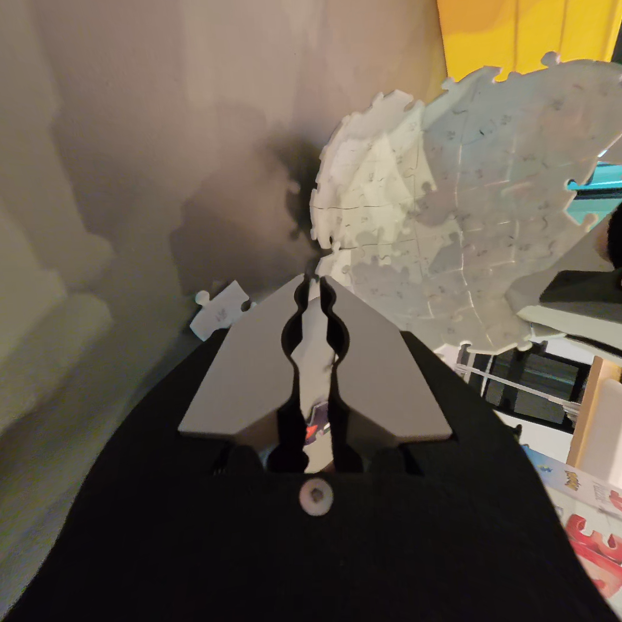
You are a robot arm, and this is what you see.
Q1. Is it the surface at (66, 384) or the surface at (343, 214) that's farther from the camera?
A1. My answer is the surface at (343, 214).

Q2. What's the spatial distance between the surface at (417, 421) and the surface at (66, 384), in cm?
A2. About 10.4 cm apart.

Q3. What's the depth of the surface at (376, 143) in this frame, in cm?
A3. The surface at (376, 143) sits about 13.6 cm away.

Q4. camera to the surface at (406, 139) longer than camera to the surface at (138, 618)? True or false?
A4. True.

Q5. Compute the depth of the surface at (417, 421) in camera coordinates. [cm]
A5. It's about 6.7 cm away.

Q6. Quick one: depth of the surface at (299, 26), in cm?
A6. 12.1 cm.

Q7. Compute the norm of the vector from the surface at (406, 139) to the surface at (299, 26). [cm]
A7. Straight line: 6.9 cm.

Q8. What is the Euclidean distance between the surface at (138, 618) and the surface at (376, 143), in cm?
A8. About 16.7 cm, straight-line.

